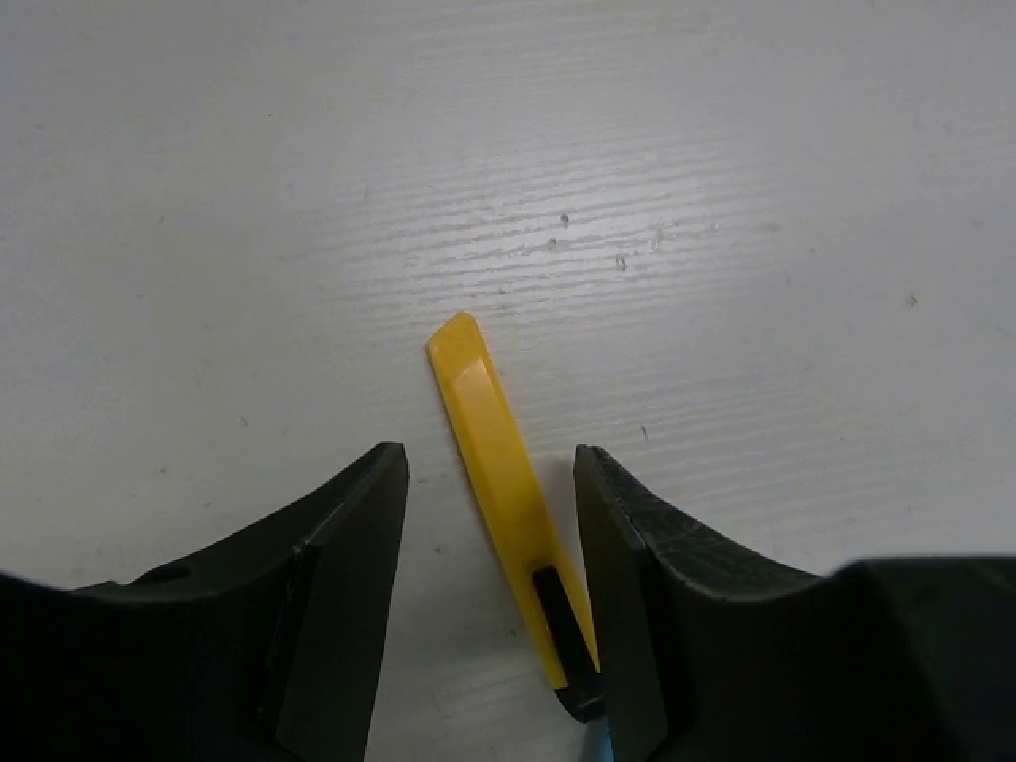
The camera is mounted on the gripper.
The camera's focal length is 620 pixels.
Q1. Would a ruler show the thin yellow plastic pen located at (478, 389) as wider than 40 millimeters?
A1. No

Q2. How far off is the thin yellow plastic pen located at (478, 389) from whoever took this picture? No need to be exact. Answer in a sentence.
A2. From where the picture was taken, the thin yellow plastic pen located at (478, 389) is about 149 millimeters away.

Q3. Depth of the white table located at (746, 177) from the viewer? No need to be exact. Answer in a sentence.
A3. The white table located at (746, 177) sits 167 millimeters from the camera.

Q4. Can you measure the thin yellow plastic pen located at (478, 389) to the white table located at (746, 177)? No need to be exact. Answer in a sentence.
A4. The direct distance between the thin yellow plastic pen located at (478, 389) and the white table located at (746, 177) works out to 93 millimeters.

